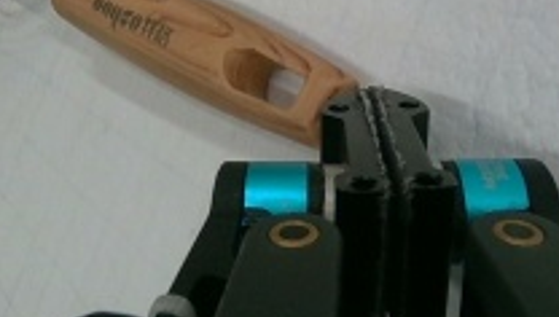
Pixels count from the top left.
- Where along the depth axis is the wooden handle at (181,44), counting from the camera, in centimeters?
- 13.3 centimeters.
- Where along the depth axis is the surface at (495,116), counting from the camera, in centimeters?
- 9.4 centimeters.
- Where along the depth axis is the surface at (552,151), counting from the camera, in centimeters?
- 8.7 centimeters.
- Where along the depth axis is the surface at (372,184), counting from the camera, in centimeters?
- 6.5 centimeters.
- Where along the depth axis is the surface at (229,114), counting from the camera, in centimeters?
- 14.4 centimeters.
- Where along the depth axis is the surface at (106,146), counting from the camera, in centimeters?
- 18.4 centimeters.
